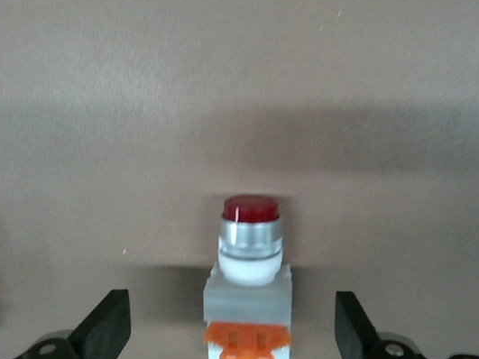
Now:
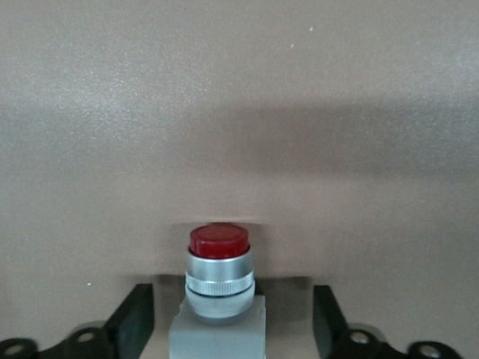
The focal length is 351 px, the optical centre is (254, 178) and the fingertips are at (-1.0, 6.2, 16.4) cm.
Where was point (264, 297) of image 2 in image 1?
[290, 266]
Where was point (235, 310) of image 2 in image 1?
[265, 273]
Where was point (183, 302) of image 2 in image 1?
[214, 267]
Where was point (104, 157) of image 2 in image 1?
[130, 150]
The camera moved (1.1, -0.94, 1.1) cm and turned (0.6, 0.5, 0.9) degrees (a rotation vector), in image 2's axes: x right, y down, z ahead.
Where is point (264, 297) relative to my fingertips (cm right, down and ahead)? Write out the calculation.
Same point in image 1: (290, 266)
Lens distortion: small
With the camera's turn undone = (290, 266) rotated by (-0.6, -0.5, -0.9) degrees = (288, 269)
Disparity in y = 269 − 297 = -28 px
Pixels from centre = 269 − 178 = 91 px
Depth = (focal length × move down − pixels from centre × move ahead) / disparity = (351 × (-0.94) − 91 × 1.1) / (-28) = (-329.94 − 100.1) / (-28) = -430.04 / (-28) = 15.4 cm
Right of the camera = (x − centre x) × depth / focal length = (264 − 254) × 15.4 / 351 = 0.4 cm
Down from the camera = (y − centre y) × depth / focal length = (297 − 178) × 15.4 / 351 = 5.2 cm
From the fingertips = (right, down, depth) − fingertips = (0.4, 5.2, 15.4) − (-1.0, 6.2, 16.4) = (1.4, -1.0, -1.0) cm
Between the fingers? maybe
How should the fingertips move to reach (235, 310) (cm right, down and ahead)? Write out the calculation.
Same point in image 1: (265, 273)
Lens distortion: small
With the camera's turn undone = (265, 273) rotated by (-0.6, -0.5, -0.9) degrees = (263, 277)
Disparity in y = 277 − 310 = -33 px
Pixels from centre = 277 − 178 = 99 px
Depth = (focal length × move down − pixels from centre × move ahead) / disparity = (351 × (-0.94) − 99 × 1.1) / (-33) = (-329.94 − 108.9) / (-33) = -438.84 / (-33) = 13.3 cm
Right of the camera = (x − centre x) × depth / focal length = (235 − 254) × 13.3 / 351 = -0.7 cm
Down from the camera = (y − centre y) × depth / focal length = (310 − 178) × 13.3 / 351 = 5.0 cm
From the fingertips = (right, down, depth) − fingertips = (-0.7, 5.0, 13.3) − (-1.0, 6.2, 16.4) = (0.3, -1.2, -3.1) cm
Between the fingers? maybe
